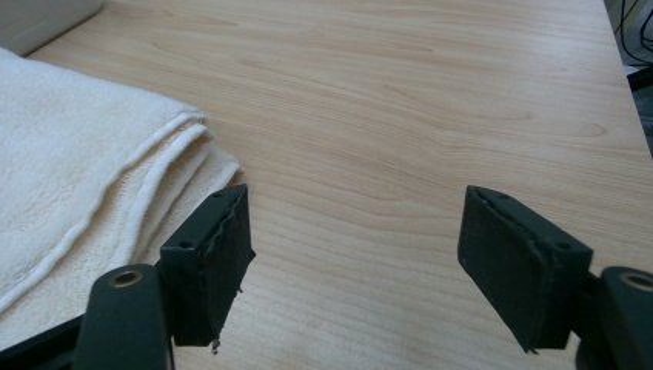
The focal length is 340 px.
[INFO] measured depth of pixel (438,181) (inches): 7.1
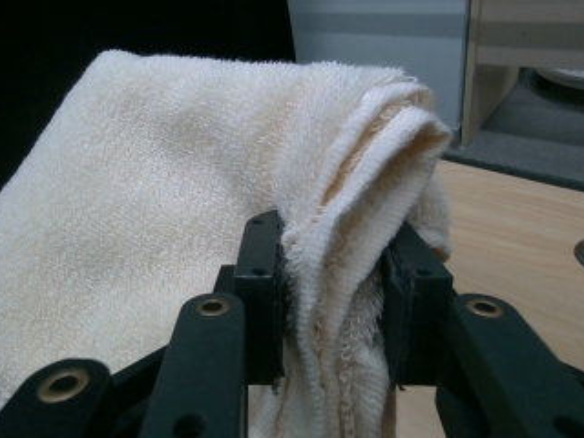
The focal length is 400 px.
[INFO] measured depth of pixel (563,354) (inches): 11.7
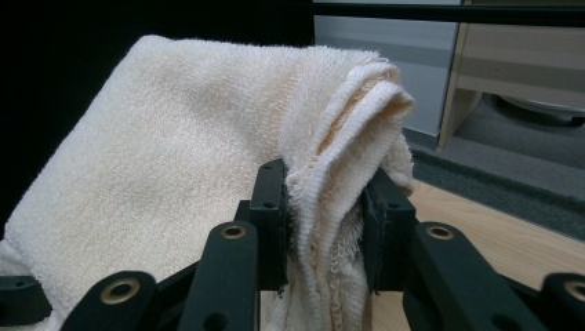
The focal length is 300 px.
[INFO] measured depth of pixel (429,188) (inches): 18.6
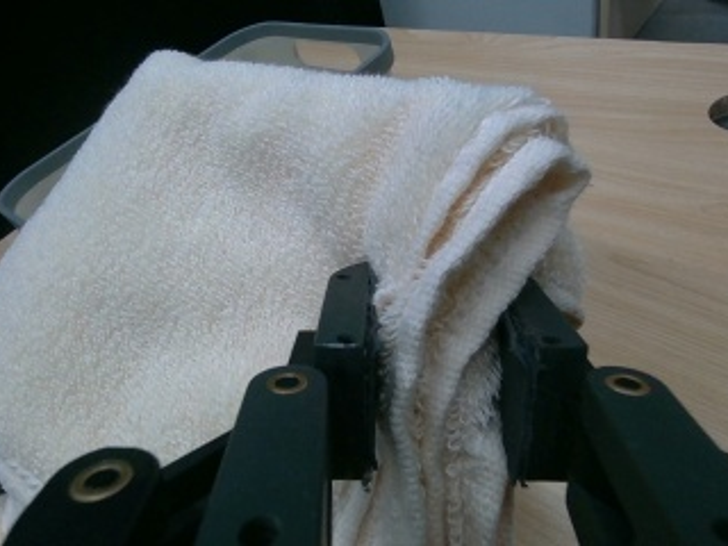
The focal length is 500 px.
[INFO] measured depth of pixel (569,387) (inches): 2.8
